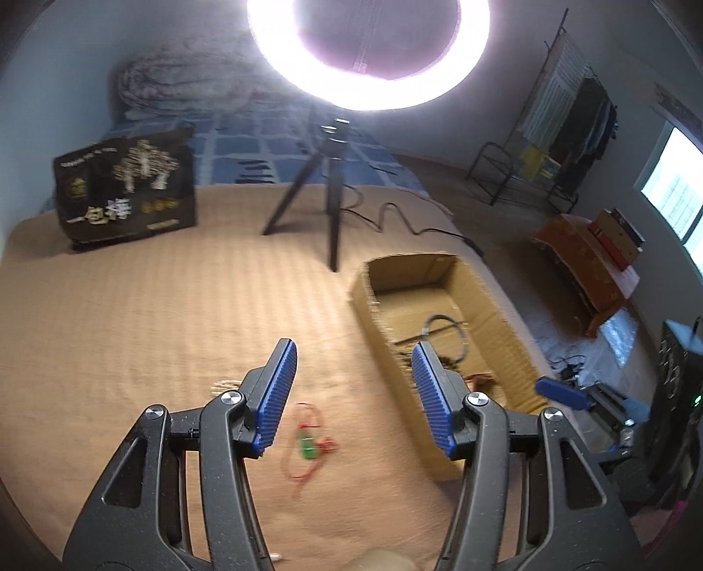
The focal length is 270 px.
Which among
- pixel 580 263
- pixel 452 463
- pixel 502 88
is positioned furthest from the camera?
pixel 502 88

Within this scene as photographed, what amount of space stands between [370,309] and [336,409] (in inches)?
4.27

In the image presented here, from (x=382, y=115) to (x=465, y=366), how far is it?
1.65 m

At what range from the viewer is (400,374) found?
236mm

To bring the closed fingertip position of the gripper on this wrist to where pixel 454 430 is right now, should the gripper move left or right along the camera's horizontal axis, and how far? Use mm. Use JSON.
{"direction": "right", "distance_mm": 31}

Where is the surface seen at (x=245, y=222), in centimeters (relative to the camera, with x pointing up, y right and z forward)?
(8.7, -16.8, 39.7)

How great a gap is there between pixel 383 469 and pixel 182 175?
0.43 m

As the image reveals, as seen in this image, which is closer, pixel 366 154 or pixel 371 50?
pixel 371 50

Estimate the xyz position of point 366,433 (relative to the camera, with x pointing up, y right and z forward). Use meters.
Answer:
(-0.157, 0.014, 0.239)

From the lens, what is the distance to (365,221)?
48.0 centimetres

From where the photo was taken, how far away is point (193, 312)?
0.27 meters

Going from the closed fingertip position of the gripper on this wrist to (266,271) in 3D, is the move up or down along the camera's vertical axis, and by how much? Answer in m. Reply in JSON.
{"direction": "up", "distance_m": 0.042}

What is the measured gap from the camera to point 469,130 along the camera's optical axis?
67.60 inches

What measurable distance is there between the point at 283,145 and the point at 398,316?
0.57 m

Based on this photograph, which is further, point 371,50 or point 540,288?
point 540,288

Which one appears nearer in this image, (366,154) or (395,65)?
(395,65)

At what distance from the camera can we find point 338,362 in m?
0.29

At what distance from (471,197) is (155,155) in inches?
68.63

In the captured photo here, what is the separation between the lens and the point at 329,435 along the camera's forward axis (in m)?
0.23

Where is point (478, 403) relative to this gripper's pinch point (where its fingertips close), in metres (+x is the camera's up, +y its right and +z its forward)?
(-0.005, 0.040, -0.059)

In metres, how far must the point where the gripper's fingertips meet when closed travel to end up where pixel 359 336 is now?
0.19

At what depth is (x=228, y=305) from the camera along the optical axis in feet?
0.96

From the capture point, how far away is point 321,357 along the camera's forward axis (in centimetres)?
28.5

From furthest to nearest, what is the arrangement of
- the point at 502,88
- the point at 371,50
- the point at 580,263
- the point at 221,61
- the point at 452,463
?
1. the point at 502,88
2. the point at 580,263
3. the point at 221,61
4. the point at 371,50
5. the point at 452,463

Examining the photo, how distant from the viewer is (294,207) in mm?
453

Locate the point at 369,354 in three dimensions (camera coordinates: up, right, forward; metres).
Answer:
(-0.089, 0.019, 0.303)

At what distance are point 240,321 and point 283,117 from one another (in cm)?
84.7
